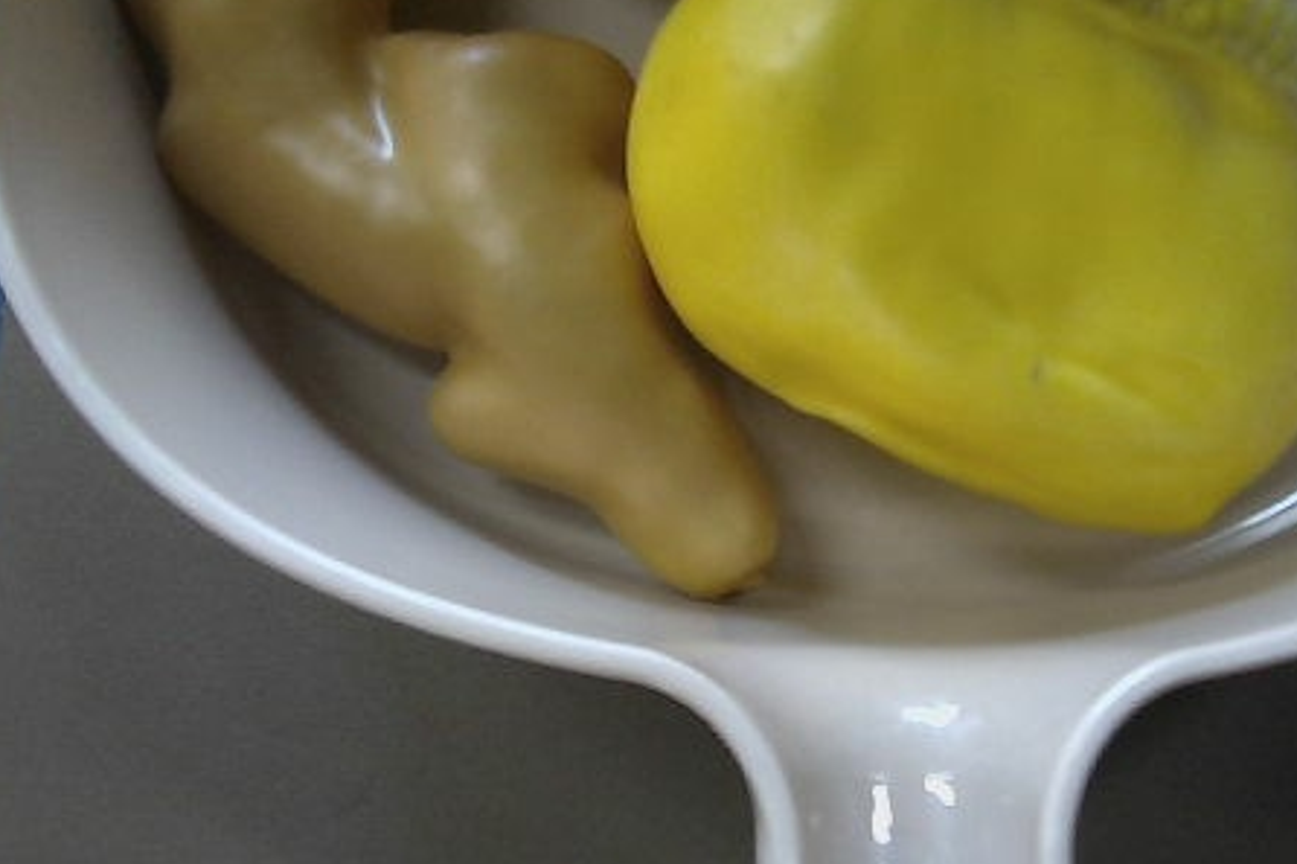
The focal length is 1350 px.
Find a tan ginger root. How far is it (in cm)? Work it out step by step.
Pixel: (428, 178)
Endpoints: (316, 293), (598, 50)
Size in the image = √((598 − 316)² + (293 − 50)²) = 372 px
Real size ≈ 4.7 cm
Distance from the camera = focal length × real size / size in the image = 1350 × 4.7 / 372 = 17.1 cm
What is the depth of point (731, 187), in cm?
15.2
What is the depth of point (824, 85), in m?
0.149
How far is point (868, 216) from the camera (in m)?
0.150
